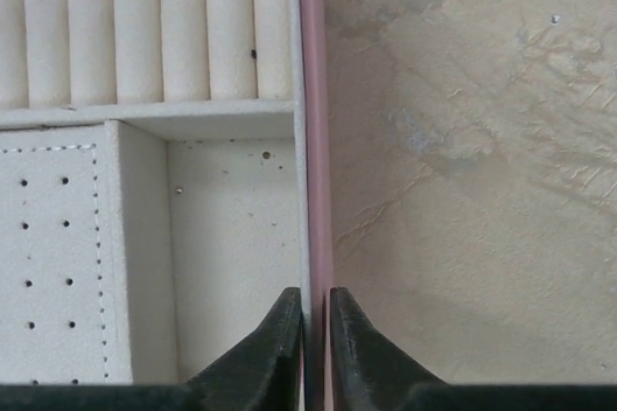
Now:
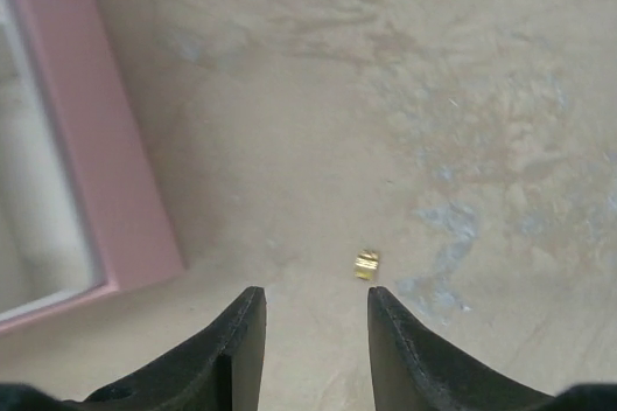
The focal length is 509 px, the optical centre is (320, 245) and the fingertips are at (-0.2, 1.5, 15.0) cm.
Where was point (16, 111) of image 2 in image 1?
[220, 184]
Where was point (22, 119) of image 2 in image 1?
[223, 195]
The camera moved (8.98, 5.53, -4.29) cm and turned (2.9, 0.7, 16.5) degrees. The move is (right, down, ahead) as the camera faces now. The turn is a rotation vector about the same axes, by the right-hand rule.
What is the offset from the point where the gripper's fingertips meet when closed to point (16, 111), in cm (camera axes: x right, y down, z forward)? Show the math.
In image 1: (220, 184)
Lens distortion: small
Corrected for the turn = (220, 184) rotated by (-2.9, -0.7, -16.5) degrees = (204, 241)
Disparity in x = 204 − 16 = 188 px
Pixels from centre = 204 − 320 = -116 px
Depth = (focal length × move right − pixels from centre × move ahead) ÷ disparity = (509 × 8.98 − (-116) × (-4.29)) ÷ 188 = (4570.82 − 497.64) ÷ 188 = 4073.18 ÷ 188 = 21.7 cm
Right of the camera ≈ -13.2 cm
Down from the camera ≈ -5.8 cm
Offset = (right, down, depth) − fingertips = (-13.2, -5.8, 21.7) − (-0.2, 1.5, 15.0) = (-13.0, -7.3, 6.7) cm
Between the fingers? no
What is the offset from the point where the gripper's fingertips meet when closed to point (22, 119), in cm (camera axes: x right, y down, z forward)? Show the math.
In image 1: (223, 195)
Lens distortion: small
Corrected for the turn = (223, 195) rotated by (-2.9, -0.7, -16.5) degrees = (210, 251)
Disparity in x = 210 − 22 = 188 px
Pixels from centre = 210 − 320 = -110 px
Depth = (focal length × move right − pixels from centre × move ahead) ÷ disparity = (509 × 8.98 − (-110) × (-4.29)) ÷ 188 = (4570.82 − 471.9) ÷ 188 = 4098.92 ÷ 188 = 21.8 cm
Right of the camera ≈ -12.9 cm
Down from the camera ≈ -5.5 cm
Offset = (right, down, depth) − fingertips = (-12.9, -5.5, 21.8) − (-0.2, 1.5, 15.0) = (-12.7, -7.0, 6.8) cm
Between the fingers? no
